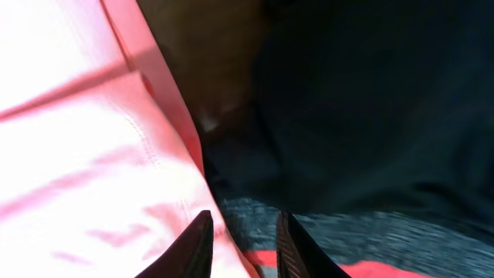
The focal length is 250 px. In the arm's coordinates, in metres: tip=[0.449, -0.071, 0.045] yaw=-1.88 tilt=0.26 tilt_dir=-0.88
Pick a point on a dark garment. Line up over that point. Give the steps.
Dark garment: pixel (366, 137)
Going straight down, the gripper lands at: (233, 187)
Gap right in the picture ≈ 0.060 m
Gap up in the picture ≈ 0.031 m
Picture right, in the arm's axes = (cos(yaw), sin(yaw)) = (cos(-1.88), sin(-1.88)) = (-0.304, -0.953)
Picture up, in the arm's axes = (-sin(yaw), cos(yaw)) = (0.953, -0.304)
Move = gap right * picture right + gap up * picture up = 0.060 * (-0.304, -0.953) + 0.031 * (0.953, -0.304) = (0.011, -0.067) m
New position = tip + move = (0.449, -0.071) + (0.011, -0.067) = (0.460, -0.138) m
Length of the move = sqrt(0.011^2 + (-0.067)^2) = 0.068 m
Lined up already (within 0.02 m)? 0.068 >= 0.02, so no
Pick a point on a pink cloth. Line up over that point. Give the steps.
Pink cloth: pixel (82, 49)
Going straight down, the gripper lands at: (233, 187)
Gap right in the picture ≈ -0.071 m
Gap up in the picture ≈ 0.071 m
Picture right, in the arm's axes = (cos(yaw), sin(yaw)) = (cos(-1.88), sin(-1.88)) = (-0.304, -0.953)
Picture up, in the arm's axes = (-sin(yaw), cos(yaw)) = (0.953, -0.304)
Move = gap right * picture right + gap up * picture up = -0.071 * (-0.304, -0.953) + 0.071 * (0.953, -0.304) = (0.089, 0.046) m
New position = tip + move = (0.449, -0.071) + (0.089, 0.046) = (0.538, -0.025) m
Length of the move = sqrt(0.089^2 + 0.046^2) = 0.100 m
Lined up already (within 0.02 m)? 0.100 >= 0.02, so no
